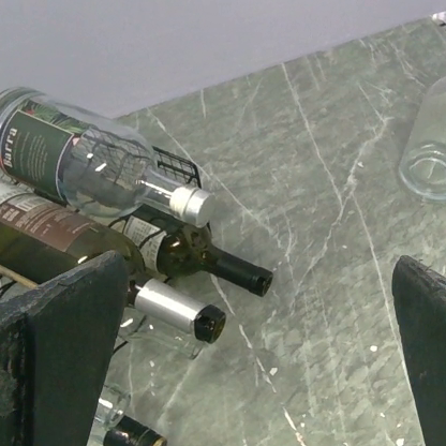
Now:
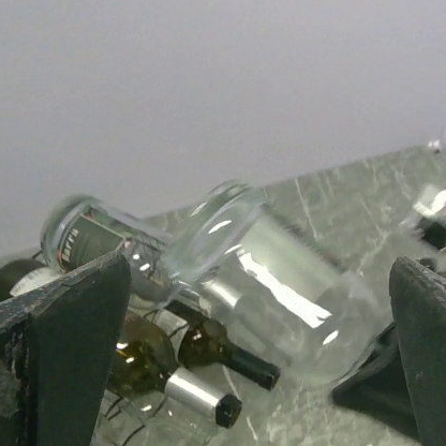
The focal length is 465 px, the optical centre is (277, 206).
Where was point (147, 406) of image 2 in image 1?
[127, 321]
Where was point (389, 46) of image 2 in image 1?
out of view
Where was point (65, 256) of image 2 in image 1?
[7, 161]
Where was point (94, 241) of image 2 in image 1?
[37, 141]
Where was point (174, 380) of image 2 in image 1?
[144, 293]
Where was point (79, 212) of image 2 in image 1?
[17, 108]
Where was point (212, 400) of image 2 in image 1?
[190, 313]
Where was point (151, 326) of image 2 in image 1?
[118, 236]
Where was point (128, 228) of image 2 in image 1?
[76, 123]
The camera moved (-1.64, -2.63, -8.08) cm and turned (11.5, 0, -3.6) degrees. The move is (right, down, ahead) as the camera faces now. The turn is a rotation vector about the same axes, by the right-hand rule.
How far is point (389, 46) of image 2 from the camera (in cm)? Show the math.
In image 1: out of view, so can't triangulate
Depth by eye ≈ 81.5 cm
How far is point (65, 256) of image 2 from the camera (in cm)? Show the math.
In image 1: (7, 161)
Lens distortion: small
Without the rotation = (7, 161) rotated by (-11.5, 0, 3.6) degrees = (8, 238)
Shift in x = 8 - 65 = -57 px
Pixels from centre = 8 - 277 = -269 px
Depth = (focal length * move right - pixels from centre * move ahead) / shift = (465 * (-1.64) - (-269) * (-8.08)) / (-57) = (-762.6 - 2173.52) / (-57) = -2936.12 / (-57) = 51.5 cm
